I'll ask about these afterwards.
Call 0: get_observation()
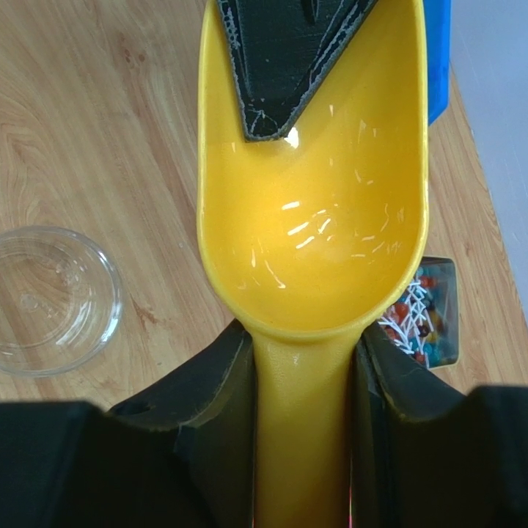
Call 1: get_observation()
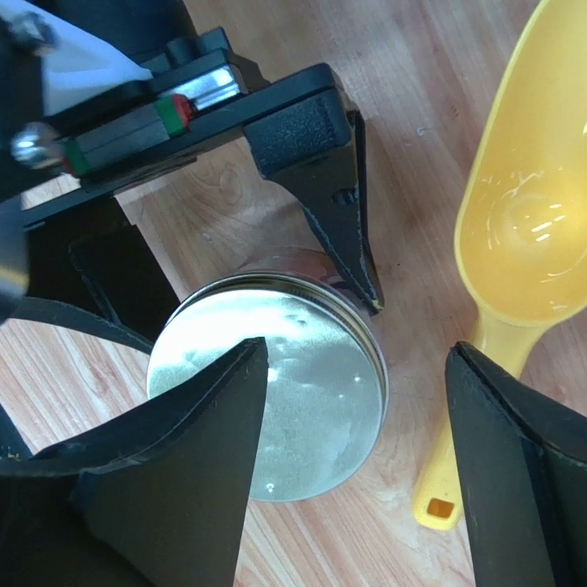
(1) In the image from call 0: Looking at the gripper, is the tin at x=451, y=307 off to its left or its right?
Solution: right
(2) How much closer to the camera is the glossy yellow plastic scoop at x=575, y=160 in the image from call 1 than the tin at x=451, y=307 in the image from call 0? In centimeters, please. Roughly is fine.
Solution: 34 centimetres
